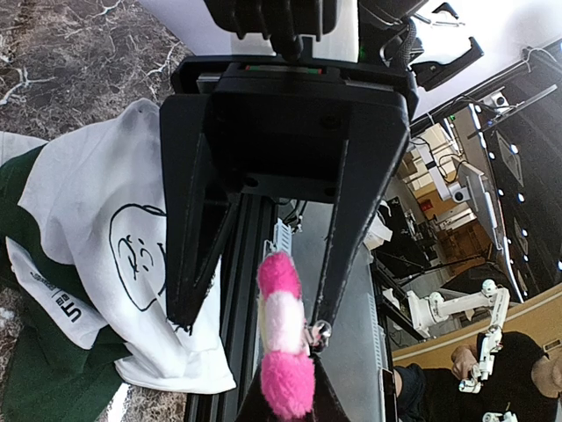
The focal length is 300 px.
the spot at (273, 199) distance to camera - 58cm
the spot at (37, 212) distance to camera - 17cm
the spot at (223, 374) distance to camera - 30cm
